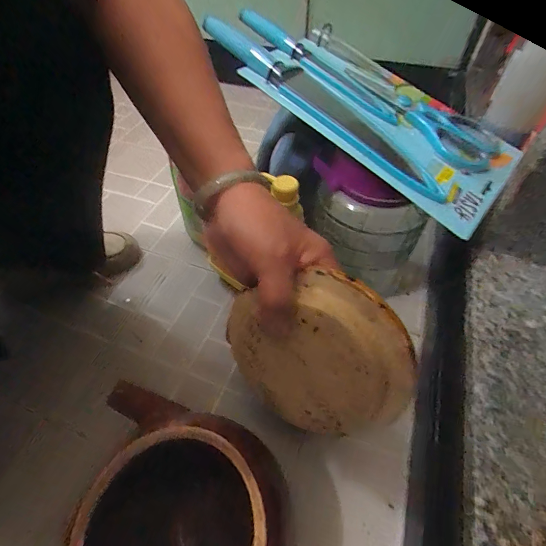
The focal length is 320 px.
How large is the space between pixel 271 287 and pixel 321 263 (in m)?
0.04

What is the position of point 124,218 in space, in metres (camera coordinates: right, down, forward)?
(-0.394, -0.144, 0.826)

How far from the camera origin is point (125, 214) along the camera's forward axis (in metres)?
0.82

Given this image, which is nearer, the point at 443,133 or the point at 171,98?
the point at 171,98

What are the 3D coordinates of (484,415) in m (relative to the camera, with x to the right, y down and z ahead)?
(0.181, 0.123, 0.276)

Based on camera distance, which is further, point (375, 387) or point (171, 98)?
point (171, 98)

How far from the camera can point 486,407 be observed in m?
0.28

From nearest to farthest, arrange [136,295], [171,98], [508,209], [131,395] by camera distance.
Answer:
[171,98], [131,395], [508,209], [136,295]

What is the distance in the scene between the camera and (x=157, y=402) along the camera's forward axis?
12.80 inches

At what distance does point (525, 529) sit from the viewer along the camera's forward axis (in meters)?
0.23

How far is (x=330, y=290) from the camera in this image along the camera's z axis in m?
0.21

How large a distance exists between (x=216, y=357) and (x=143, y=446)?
0.645 feet

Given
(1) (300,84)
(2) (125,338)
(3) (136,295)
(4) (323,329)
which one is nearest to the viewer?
(4) (323,329)

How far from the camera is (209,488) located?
0.36 m

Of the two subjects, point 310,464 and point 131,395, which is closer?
point 131,395

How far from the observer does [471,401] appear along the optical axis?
28.5 centimetres

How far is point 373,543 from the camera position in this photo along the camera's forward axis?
333 mm

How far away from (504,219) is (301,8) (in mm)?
809

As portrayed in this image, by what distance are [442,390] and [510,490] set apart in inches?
6.13

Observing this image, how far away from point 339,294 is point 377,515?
11.64 inches

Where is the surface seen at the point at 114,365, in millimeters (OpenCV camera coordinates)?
(-231, 136, 454)

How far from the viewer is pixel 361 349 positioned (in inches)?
7.78

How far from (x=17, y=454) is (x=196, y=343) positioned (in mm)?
245
